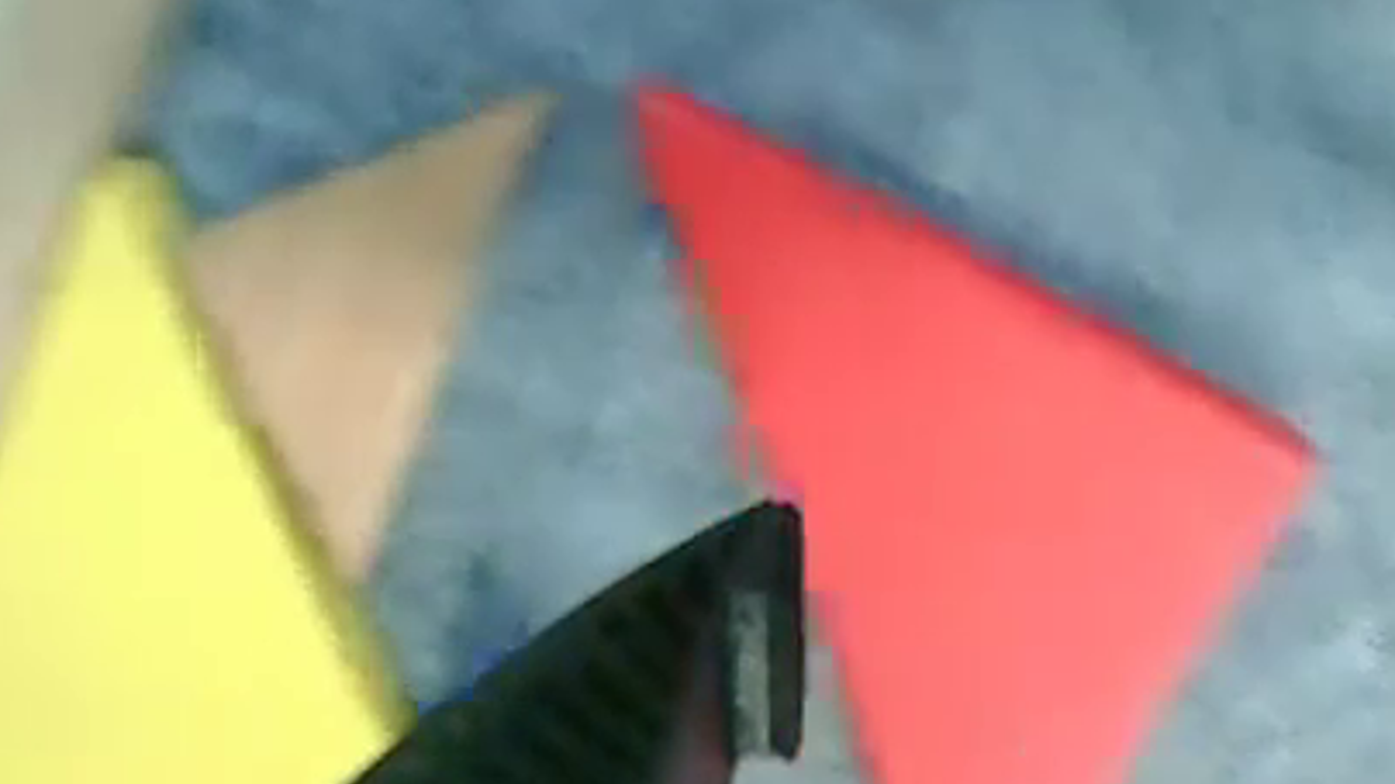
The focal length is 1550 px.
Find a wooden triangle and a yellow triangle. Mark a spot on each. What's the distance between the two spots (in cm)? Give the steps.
Wooden triangle: at (333, 284), depth ≈ 13.6 cm
Yellow triangle: at (143, 682), depth ≈ 14.4 cm
Gap across the image ≈ 4.2 cm
Depth gap = 14.4 − 13.6 = 0.8 cm
Straight-line distance = √(gap across the image² + depth gap²) = √(4.2² + 0.8²) = 4.3 cm
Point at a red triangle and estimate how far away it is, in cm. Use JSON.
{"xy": [1041, 502], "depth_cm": 14.9}
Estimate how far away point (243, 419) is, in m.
0.140
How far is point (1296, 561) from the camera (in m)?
0.154
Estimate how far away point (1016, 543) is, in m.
0.150
